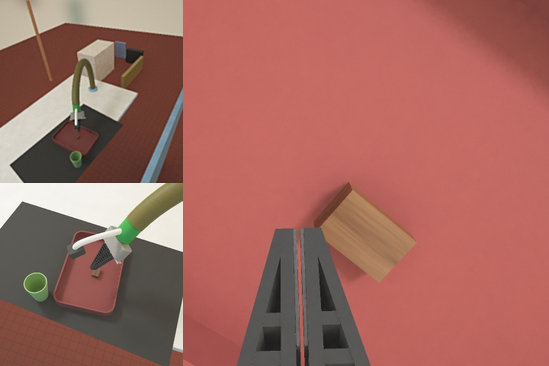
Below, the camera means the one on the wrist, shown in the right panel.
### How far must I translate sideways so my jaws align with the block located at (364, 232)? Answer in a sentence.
Laterally, the block located at (364, 232) lies away from the gripper tips by 2.7 cm to the right.

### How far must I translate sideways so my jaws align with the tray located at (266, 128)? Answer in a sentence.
Laterally, the tray located at (266, 128) lies away from the gripper tips by 1.0 cm to the left.

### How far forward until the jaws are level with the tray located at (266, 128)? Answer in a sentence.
The fingertips would draw level with the tray located at (266, 128) after a forward move of 8.2 cm.

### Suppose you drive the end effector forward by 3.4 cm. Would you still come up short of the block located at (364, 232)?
Yes.

